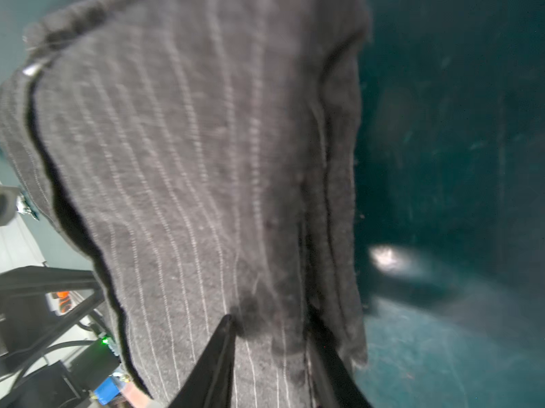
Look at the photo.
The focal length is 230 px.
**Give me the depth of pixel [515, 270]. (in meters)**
It's roughly 0.070 m from the lens.

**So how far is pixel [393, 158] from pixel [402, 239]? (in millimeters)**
That's roughly 28 mm.

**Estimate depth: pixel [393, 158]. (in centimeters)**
About 7.3 cm from the camera.

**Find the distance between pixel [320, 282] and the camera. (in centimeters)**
Estimated at 8.7 cm.

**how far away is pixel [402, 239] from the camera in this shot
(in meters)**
0.082 m.

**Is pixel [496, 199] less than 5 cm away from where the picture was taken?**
No

